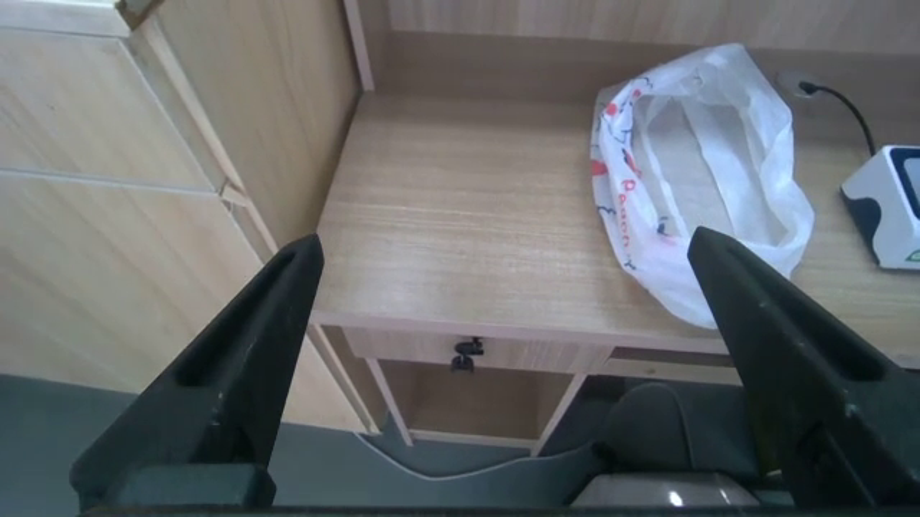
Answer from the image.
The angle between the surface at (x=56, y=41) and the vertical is 1°.
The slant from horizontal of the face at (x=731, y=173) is 7°.
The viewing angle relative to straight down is 35°.
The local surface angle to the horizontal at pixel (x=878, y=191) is 89°.
